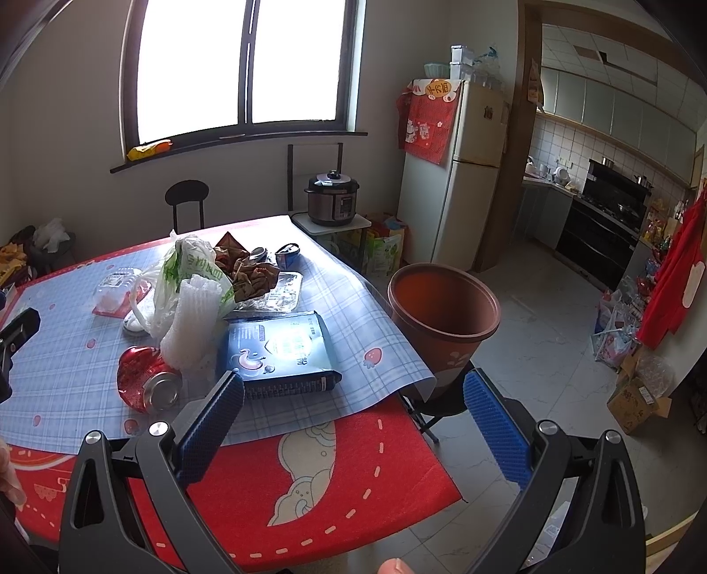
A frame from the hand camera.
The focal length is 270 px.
What's the minimum gripper opening that fits around the rice cooker near (x=332, y=199)?
10.4 inches.
I want the one farther from the camera, the small tin near (x=287, y=254) or the terracotta bin near (x=444, y=318).
The terracotta bin.
Which is farther away in this picture, the foil tray near (x=283, y=289) or the blue box near (x=279, y=349)?
The foil tray.
Which of the can near (x=148, y=380) and the fridge near (x=455, y=177) is at the front, depth-wise?
The can.
